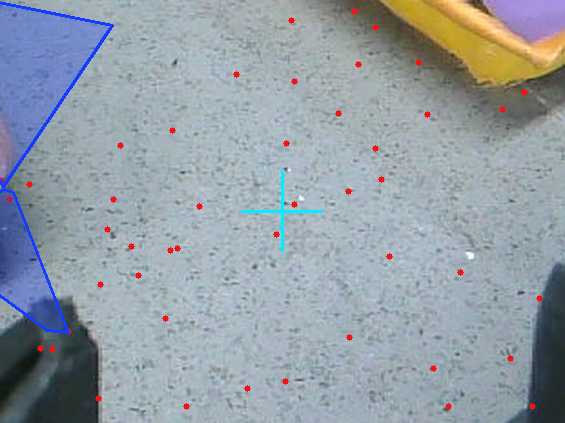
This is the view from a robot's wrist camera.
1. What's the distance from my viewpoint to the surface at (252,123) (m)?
0.437
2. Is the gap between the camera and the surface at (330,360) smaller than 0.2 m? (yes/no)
no
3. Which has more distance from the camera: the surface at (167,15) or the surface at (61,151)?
surface at (167,15)
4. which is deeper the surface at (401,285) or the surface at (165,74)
surface at (165,74)
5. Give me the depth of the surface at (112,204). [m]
0.396
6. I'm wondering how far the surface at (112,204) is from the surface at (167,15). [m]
0.139
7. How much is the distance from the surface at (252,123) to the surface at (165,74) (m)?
0.056
